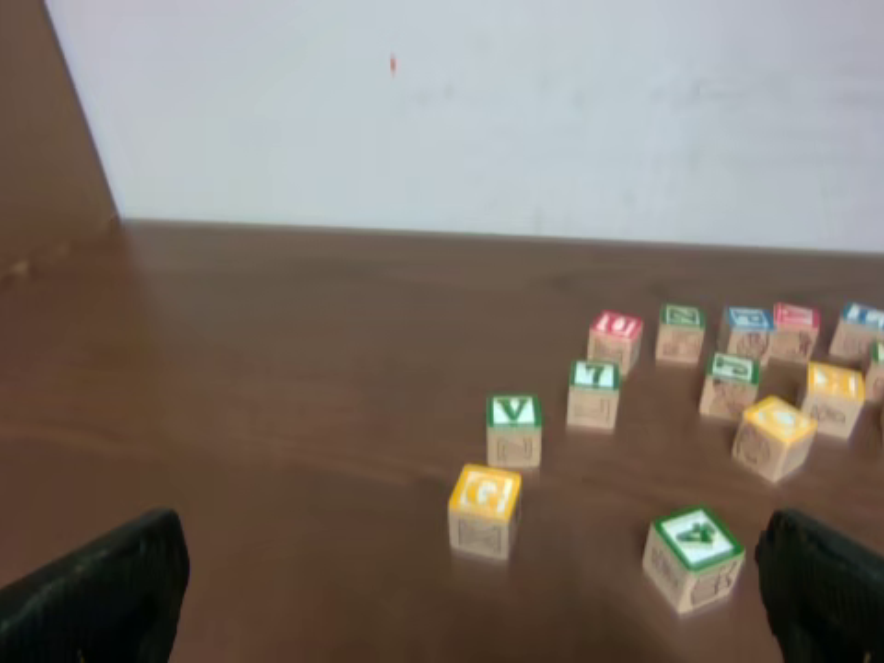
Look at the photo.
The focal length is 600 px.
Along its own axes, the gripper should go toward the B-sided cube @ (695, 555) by 0.099 meters right and 0.128 meters down.
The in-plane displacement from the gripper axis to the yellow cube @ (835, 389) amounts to 0.217 meters right and 0.112 meters down.
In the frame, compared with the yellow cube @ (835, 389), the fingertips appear lower.
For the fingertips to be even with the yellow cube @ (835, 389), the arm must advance 0.230 meters.
